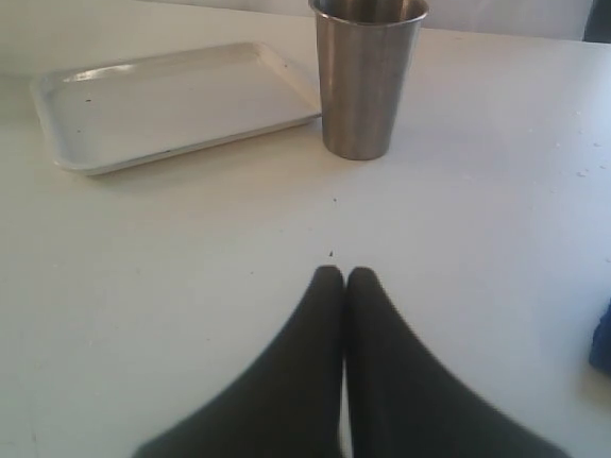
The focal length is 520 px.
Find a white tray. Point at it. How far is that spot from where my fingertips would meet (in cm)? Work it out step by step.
Where the fingertips would meet: pixel (345, 327), depth: about 12.0 cm
White tray: pixel (121, 115), depth: about 49.9 cm
Ahead = object depth - fingertip depth = 49.9 - 12.0 = 37.9 cm
Right of the fingertips: about -20.7 cm
Down from the fingertips: about -9.5 cm
Total distance = sqrt(ahead^2 + right^2 + down^2) = sqrt(37.9^2 + (-20.7)^2 + (-9.5)^2) = 44.2 cm
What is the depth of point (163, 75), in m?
0.569
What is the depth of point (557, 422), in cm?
27.1
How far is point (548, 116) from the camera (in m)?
0.538
